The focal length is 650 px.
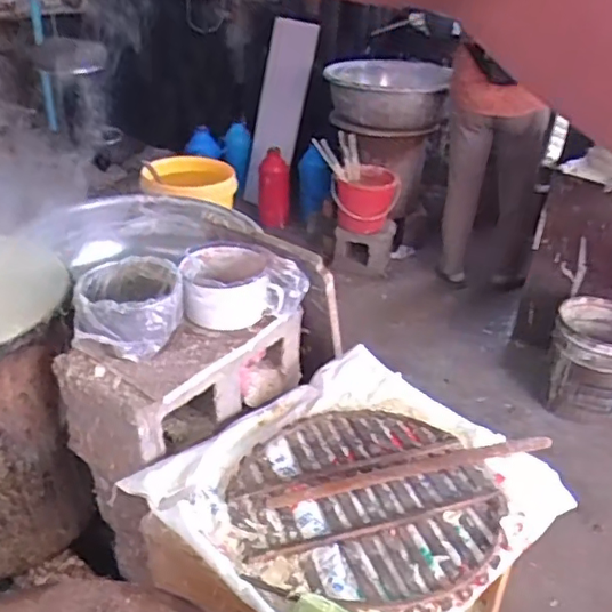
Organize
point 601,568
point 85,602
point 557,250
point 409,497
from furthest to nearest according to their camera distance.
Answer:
point 557,250 → point 601,568 → point 409,497 → point 85,602

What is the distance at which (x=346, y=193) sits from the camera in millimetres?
2588

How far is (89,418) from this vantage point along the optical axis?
98.5 cm

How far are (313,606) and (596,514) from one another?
126.1cm

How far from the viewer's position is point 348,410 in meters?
1.069

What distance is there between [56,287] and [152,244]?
68.3 cm

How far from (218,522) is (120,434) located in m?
0.206

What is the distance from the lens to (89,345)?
3.030 feet

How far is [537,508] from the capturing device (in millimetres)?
886

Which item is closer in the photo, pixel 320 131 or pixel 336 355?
pixel 336 355

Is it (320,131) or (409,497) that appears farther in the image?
(320,131)

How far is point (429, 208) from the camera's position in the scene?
9.411ft

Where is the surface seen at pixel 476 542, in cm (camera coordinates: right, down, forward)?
(22.2, 30.8, 83.5)

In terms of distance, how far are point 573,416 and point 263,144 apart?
170.9cm

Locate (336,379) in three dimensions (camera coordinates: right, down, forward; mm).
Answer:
(51, 125, 1106)

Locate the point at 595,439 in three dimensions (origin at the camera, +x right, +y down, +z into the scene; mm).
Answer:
(873, 401, 1955)

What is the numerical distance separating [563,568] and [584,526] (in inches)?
6.45

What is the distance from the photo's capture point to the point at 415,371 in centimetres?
223.4

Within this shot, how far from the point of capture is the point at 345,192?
2.587 m

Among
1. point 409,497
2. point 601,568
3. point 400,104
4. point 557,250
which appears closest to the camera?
point 409,497

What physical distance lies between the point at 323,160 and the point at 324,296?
1792mm

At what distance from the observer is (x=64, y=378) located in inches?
37.76

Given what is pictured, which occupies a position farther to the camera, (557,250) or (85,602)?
(557,250)
